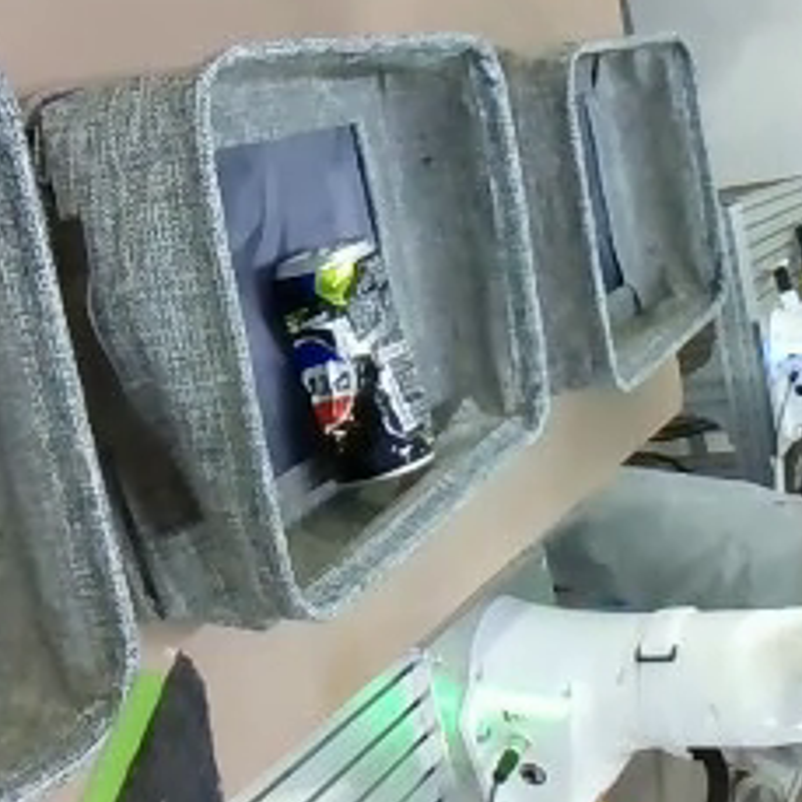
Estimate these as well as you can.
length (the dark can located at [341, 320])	11cm.
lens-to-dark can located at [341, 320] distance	59cm.
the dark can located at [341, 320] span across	5cm.
